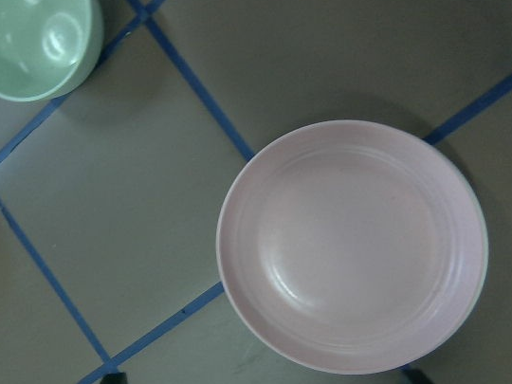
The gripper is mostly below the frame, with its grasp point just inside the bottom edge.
Estimate how far from the lens the pink plate at (352,242) is. Use centimetres. Answer: Seen from the camera, the pink plate at (352,242) lies at a depth of 35.9 centimetres.
Is the pink plate at (352,242) further left than the gripper is? True or false? Answer: false
Would the jaws have to travel up or down in the wrist-cam image to be aimed directly at the pink plate at (352,242)? Answer: The gripper, to aim squarely at the pink plate at (352,242), must move in the image up.
